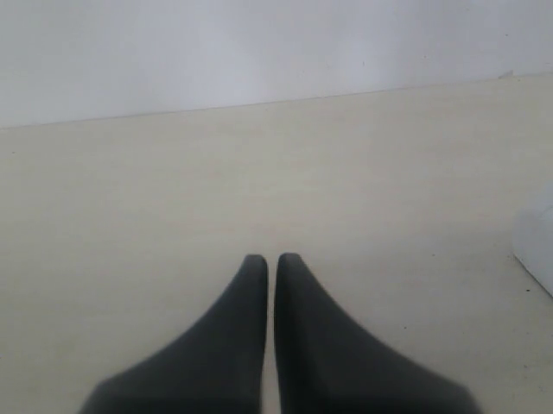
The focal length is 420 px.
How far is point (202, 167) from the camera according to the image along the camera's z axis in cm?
51.2

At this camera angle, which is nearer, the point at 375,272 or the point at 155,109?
the point at 375,272

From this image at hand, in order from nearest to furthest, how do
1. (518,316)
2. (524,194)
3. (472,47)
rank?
(518,316) → (524,194) → (472,47)

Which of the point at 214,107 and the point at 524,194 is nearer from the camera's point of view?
the point at 524,194

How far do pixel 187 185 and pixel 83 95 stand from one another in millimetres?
281

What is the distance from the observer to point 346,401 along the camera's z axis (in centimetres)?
5.0

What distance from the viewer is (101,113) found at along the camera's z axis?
663 mm

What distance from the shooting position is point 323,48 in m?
0.589

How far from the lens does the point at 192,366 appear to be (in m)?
0.061

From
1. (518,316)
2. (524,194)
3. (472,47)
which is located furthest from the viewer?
(472,47)

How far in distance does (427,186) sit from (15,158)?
53.7 cm

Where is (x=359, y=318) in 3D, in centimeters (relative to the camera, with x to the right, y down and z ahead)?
(6.2, 9.5, 31.0)

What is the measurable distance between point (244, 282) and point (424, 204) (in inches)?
13.40

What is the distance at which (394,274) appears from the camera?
338 millimetres

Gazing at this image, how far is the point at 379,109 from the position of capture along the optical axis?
58.8cm

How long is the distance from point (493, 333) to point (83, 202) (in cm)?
41.7

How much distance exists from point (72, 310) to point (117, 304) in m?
0.038

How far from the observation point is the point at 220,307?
0.280ft

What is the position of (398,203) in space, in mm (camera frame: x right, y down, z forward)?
(120, 15, 410)

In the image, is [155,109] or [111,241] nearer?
[111,241]

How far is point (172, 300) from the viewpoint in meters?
0.346

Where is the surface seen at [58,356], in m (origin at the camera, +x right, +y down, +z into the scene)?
(-0.158, 0.123, 0.314)

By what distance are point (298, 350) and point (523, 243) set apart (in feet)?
1.041
